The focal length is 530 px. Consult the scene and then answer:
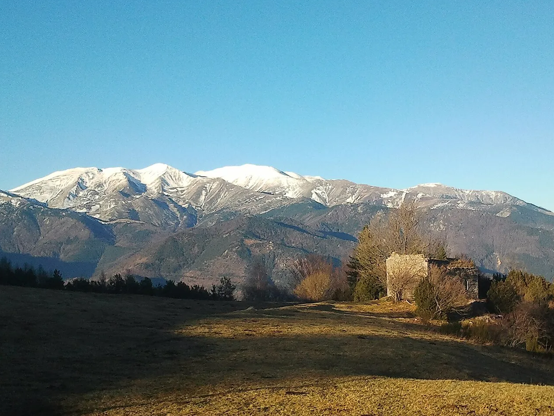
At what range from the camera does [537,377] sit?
68.2 feet

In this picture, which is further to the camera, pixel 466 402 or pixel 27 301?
pixel 27 301

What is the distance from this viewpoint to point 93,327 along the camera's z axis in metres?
22.5

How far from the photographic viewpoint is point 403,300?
177 ft

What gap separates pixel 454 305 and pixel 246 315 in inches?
836

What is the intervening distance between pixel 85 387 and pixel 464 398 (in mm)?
9059

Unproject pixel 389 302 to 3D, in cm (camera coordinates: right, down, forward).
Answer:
(1164, 983, 5400)

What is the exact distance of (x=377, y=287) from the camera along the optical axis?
203 ft

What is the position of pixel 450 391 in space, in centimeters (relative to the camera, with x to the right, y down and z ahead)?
(407, 431, 1213)

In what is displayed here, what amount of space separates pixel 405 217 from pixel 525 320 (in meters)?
31.1

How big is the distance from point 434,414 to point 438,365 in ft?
31.4

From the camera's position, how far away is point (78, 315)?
24612mm

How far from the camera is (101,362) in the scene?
54.6ft

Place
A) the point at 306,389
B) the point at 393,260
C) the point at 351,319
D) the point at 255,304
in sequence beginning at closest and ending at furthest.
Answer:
the point at 306,389, the point at 351,319, the point at 255,304, the point at 393,260

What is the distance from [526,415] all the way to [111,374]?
1081 centimetres

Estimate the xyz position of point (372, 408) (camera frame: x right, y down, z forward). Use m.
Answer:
(1.99, 4.18, 10.82)

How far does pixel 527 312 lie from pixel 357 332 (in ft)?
83.6

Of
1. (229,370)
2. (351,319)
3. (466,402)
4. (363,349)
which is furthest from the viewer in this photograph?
(351,319)

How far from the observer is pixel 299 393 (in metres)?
12.6

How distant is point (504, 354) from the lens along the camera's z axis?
87.8ft

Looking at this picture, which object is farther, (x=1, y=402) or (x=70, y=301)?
(x=70, y=301)

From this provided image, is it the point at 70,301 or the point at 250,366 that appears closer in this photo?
the point at 250,366

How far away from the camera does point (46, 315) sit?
23.4m
